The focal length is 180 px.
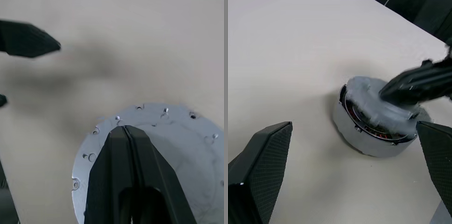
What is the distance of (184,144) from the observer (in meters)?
0.10

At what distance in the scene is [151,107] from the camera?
116 mm

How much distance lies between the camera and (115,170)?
6.1cm

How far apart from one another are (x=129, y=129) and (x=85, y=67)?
13.8cm

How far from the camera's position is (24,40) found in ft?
0.45

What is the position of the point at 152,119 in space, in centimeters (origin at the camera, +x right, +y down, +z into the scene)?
(2.4, 0.5, 11.2)

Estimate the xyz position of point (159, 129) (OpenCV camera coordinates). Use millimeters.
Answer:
(28, 10, 108)

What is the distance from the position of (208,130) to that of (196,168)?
0.02 m

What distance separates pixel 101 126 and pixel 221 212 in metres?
0.07

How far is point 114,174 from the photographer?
0.194ft

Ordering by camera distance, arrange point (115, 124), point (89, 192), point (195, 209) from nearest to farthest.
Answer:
point (89, 192) → point (195, 209) → point (115, 124)

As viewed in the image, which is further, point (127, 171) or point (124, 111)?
point (124, 111)

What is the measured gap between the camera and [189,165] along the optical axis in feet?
0.30

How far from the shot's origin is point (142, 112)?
0.379 ft

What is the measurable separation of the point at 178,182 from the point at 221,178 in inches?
1.52

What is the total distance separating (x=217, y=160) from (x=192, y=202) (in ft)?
0.08

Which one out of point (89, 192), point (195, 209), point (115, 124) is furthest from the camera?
point (115, 124)

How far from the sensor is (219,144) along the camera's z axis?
3.83 inches

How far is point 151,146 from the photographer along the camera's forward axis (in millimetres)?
72

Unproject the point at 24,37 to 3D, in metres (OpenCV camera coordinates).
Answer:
(-0.067, -0.057, 0.137)

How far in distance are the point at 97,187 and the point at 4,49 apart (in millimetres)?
141

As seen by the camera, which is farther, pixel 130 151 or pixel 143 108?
pixel 143 108

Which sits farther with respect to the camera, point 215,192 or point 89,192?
point 215,192
